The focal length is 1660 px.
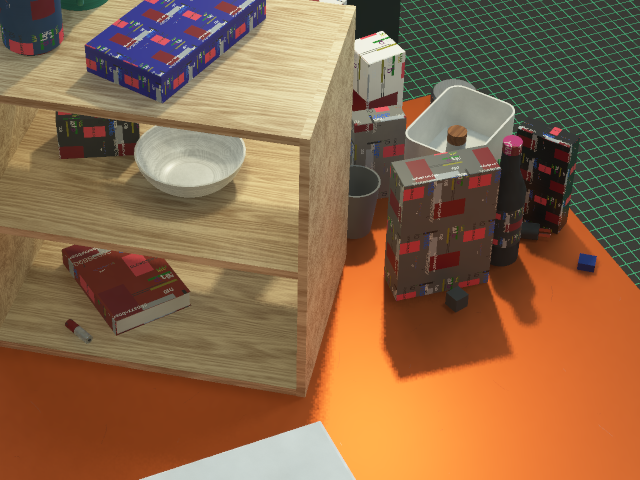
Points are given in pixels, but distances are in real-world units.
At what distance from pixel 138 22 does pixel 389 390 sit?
0.657 meters

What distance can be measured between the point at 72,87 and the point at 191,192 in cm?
24.6

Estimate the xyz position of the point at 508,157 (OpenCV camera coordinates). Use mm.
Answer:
(287, -126, 2528)

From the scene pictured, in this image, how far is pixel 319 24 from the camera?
2310 mm

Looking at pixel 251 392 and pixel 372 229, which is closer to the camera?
pixel 251 392

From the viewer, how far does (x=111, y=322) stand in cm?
250.1

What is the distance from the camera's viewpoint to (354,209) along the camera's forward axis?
2.645m

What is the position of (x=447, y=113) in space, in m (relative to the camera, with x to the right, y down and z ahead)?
(0.222, -0.221, 2.900)

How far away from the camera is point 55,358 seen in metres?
2.484

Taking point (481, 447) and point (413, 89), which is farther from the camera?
point (413, 89)

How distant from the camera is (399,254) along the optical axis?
2525 mm

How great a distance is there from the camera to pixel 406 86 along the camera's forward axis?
445.9cm

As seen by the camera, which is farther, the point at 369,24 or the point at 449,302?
the point at 369,24

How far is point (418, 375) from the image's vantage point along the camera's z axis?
2.473 m

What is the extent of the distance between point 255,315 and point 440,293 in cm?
29.6

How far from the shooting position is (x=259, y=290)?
258.4 cm

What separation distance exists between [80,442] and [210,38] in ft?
1.996
